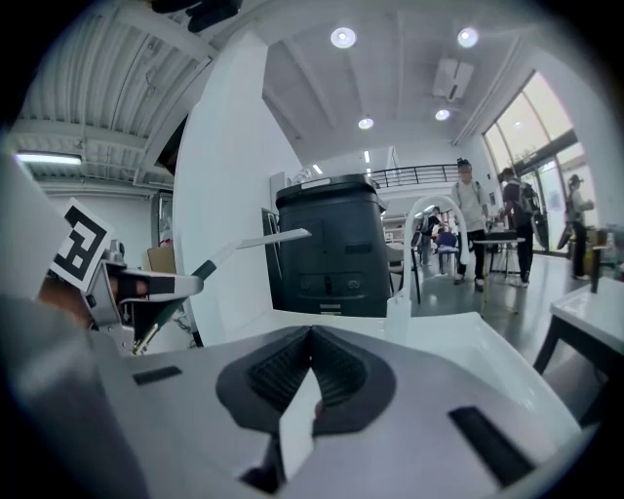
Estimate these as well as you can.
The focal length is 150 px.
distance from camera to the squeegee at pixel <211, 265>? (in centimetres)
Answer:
19.6 centimetres
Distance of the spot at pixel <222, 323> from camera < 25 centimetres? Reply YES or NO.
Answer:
NO
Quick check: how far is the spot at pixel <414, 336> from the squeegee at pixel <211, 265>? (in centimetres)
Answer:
45.8 centimetres
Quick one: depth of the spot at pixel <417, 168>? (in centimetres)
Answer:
428.5 centimetres
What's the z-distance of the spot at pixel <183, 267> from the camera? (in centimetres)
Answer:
44.1 centimetres
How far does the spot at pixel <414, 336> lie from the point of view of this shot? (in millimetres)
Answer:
291 millimetres
